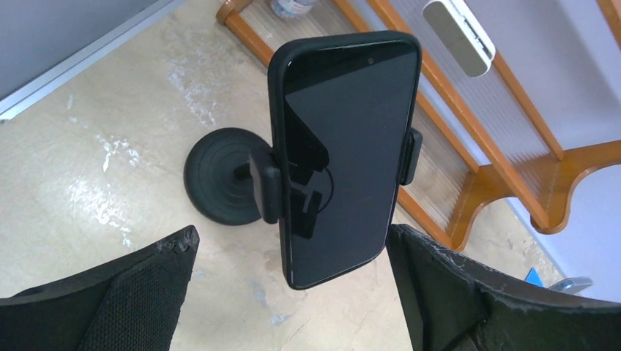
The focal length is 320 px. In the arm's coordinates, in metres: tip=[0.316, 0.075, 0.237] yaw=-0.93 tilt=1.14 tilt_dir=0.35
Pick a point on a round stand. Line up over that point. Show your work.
Round stand: pixel (216, 175)
Going straight down, the gripper lands at: (281, 233)
Offset right in the image ≈ 0.012 m (as if seen from straight overhead; perspective puts the point's pixel left of the landing spot)
Offset up in the image ≈ 0.070 m
Image right, in the arm's axes = (cos(yaw), sin(yaw)) = (cos(-0.93), sin(-0.93)) = (0.598, -0.802)
Image up, in the arm's axes = (-sin(yaw), cos(yaw)) = (0.802, 0.598)
Move = offset right × image right + offset up × image up = 0.012 × (0.598, -0.802) + 0.070 × (0.802, 0.598) = (0.063, 0.032) m
Target = tip + move = (0.316, 0.075) + (0.063, 0.032) = (0.379, 0.107) m
Length of the move = √(0.063² + 0.032²) = 0.071 m
Lined up before the move (within 0.02 m)? 0.071 ≥ 0.02, so no
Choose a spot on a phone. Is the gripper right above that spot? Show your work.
Phone: pixel (343, 77)
Going straight down, the gripper lands at: (281, 233)
Offset right in the image ≈ 0.001 m
Offset up in the image ≈ 0.063 m
Image right, in the arm's axes = (cos(yaw), sin(yaw)) = (cos(-0.93), sin(-0.93)) = (0.598, -0.802)
Image up, in the arm's axes = (-sin(yaw), cos(yaw)) = (0.802, 0.598)
Move = offset right × image right + offset up × image up = 0.001 × (0.598, -0.802) + 0.063 × (0.802, 0.598) = (0.051, 0.037) m
Target = tip + move = (0.316, 0.075) + (0.051, 0.037) = (0.367, 0.112) m
Length of the move = √(0.051² + 0.037²) = 0.063 m
Lined up (within 0.02 m)? 0.063 ≥ 0.02, so no
